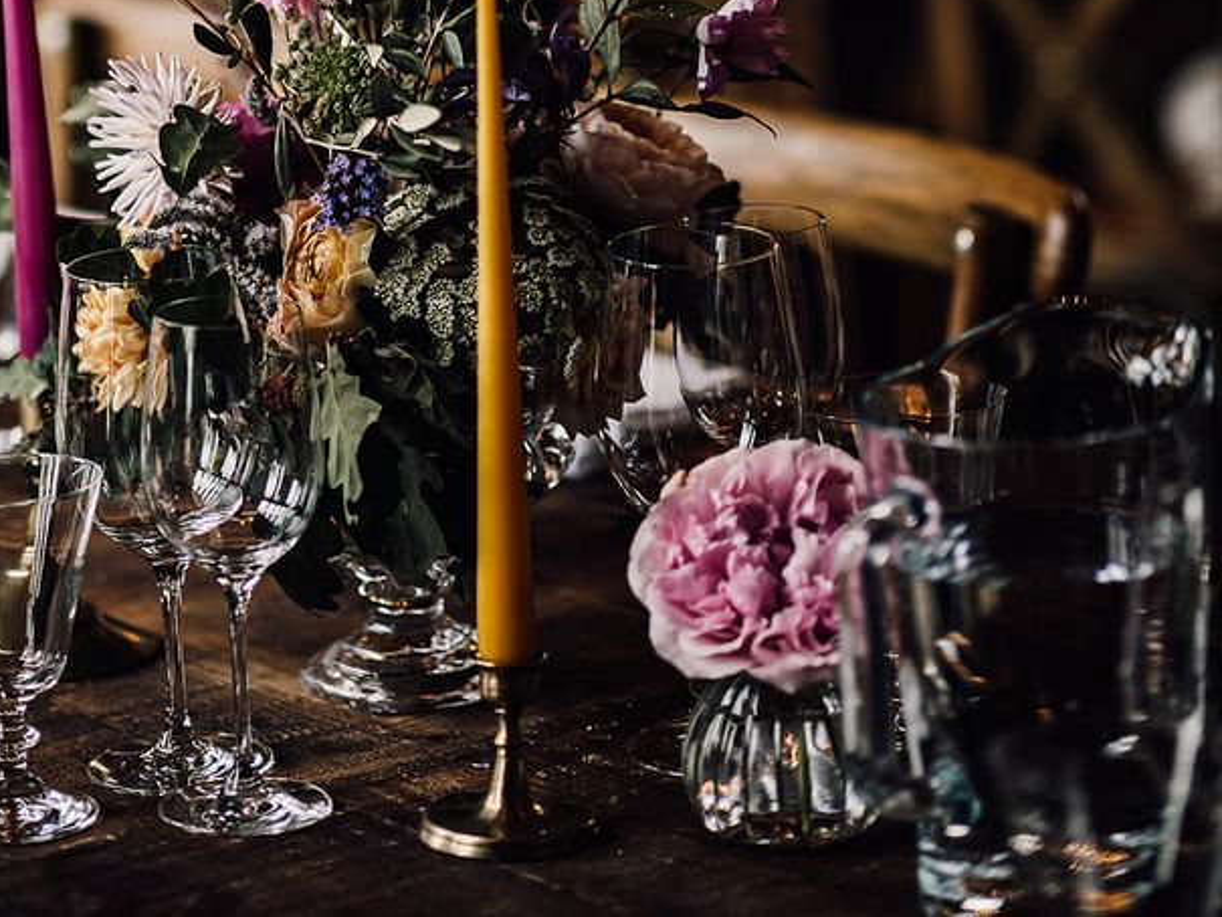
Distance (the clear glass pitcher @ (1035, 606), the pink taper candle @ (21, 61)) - 0.52 meters.
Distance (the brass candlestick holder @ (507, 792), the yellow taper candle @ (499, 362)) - 0.19 meters.
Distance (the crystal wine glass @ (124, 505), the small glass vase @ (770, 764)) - 0.27 meters.
